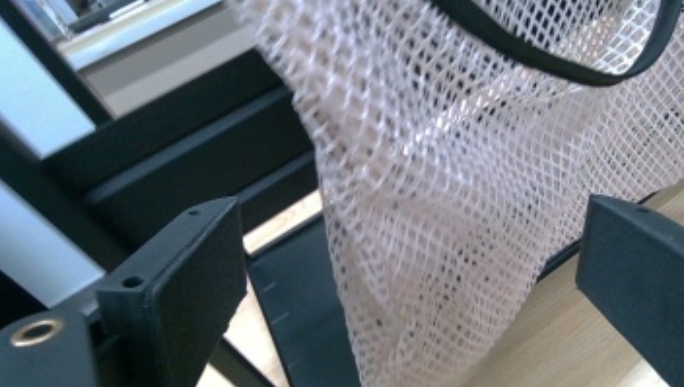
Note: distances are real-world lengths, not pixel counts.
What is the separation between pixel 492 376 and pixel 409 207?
167mm

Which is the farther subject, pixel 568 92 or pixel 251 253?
pixel 251 253

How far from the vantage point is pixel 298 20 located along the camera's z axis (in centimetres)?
12.5

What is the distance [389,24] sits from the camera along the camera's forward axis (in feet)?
0.45

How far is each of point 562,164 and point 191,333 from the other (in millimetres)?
186

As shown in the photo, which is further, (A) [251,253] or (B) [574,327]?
(A) [251,253]

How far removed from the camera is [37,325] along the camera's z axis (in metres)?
0.06

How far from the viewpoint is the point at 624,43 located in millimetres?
190

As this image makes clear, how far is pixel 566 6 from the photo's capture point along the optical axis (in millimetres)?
174

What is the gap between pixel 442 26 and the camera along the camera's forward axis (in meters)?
0.14

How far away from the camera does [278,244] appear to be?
1.374 feet

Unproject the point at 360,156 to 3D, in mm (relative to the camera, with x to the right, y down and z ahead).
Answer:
(6, -13, 144)

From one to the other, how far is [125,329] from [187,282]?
0.038 ft

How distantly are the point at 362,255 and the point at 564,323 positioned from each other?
0.19 m

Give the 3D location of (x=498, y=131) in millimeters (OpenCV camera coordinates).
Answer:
(65, -26, 172)

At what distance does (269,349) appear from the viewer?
0.34 meters
